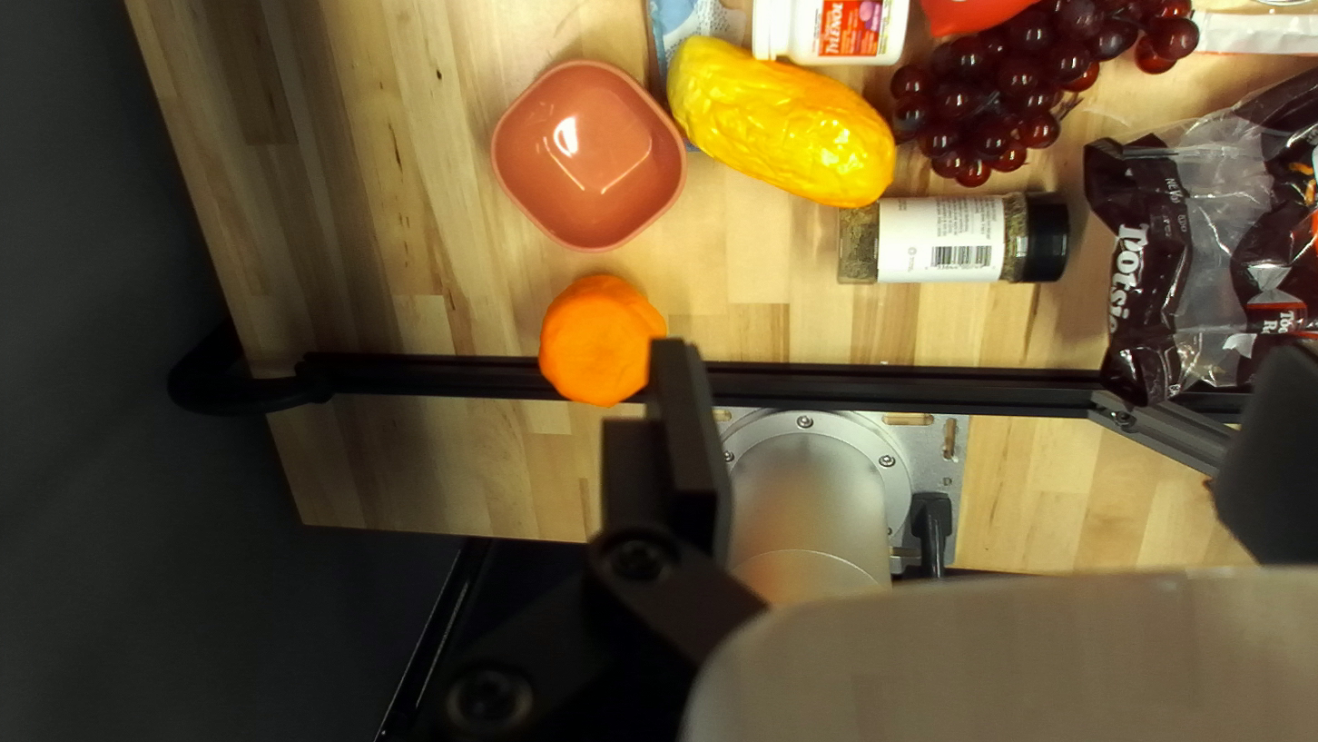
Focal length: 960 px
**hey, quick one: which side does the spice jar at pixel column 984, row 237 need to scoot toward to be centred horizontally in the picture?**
left

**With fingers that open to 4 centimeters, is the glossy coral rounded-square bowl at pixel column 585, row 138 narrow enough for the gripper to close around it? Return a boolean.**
false

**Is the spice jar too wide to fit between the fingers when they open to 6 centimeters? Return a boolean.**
false

